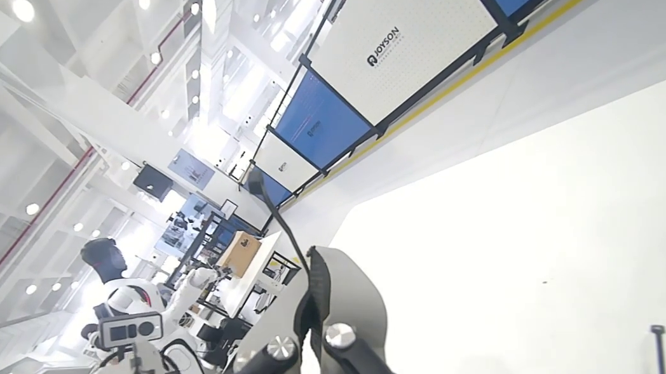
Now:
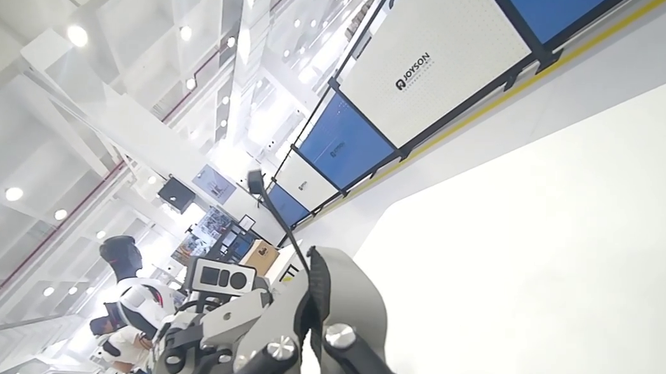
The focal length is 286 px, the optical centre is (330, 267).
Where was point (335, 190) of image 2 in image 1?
[315, 169]
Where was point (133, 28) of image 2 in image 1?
[84, 2]
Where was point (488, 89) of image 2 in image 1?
[458, 64]
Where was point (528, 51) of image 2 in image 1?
[494, 24]
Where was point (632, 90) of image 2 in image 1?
[587, 70]
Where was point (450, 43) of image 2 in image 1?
[420, 15]
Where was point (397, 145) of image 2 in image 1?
[373, 123]
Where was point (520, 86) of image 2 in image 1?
[489, 59]
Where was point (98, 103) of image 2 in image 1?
[57, 87]
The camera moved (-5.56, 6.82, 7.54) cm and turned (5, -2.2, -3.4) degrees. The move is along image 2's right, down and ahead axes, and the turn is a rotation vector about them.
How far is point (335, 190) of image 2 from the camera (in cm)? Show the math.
In image 1: (315, 169)
Lens distortion: small
Corrected for the turn = (315, 169) rotated by (-5, 2.2, 3.4) degrees = (331, 196)
Parallax in y = 196 - 190 = 6 px, too small to triangulate
Depth by eye: about 433.7 cm
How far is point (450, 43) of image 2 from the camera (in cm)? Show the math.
In image 1: (420, 15)
Lens distortion: small
Corrected for the turn = (420, 15) rotated by (-5, 2.2, 3.4) degrees = (439, 59)
Parallax in y = 59 - 43 = 16 px
Pixels from centre = 59 - 267 = -208 px
Depth = (focal length * move down - pixels from centre * move ahead) / parallax = (286 * 6.82 - (-208) * 7.54) / 16 = (1950.52 - (-1568.32)) / 16 = 3518.84 / 16 = 219.9 cm
